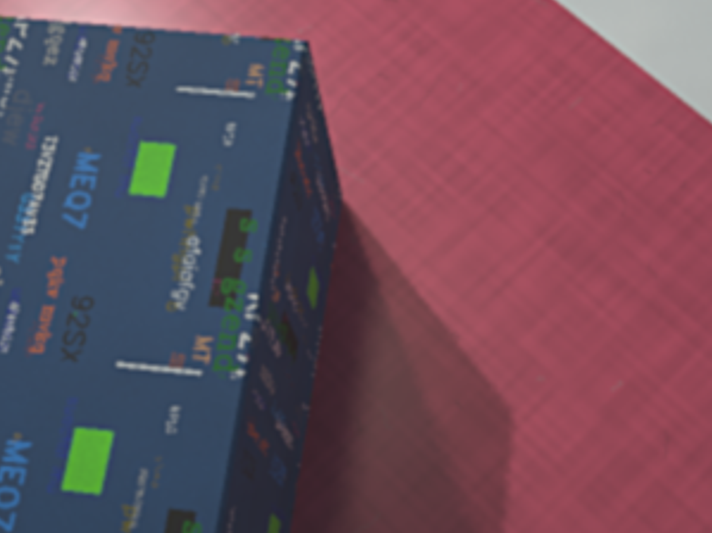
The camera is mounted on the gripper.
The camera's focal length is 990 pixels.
Measured from the camera, the point at (453, 462) is 0.211 m away.
Seen from the camera, the point at (553, 231) lies further off than the point at (258, 108) by about 0.051 m.
Measured from the camera, the point at (586, 493) is 0.205 m away.
A string stretched from the point at (453, 462) to the point at (258, 108) would measure 0.085 m.
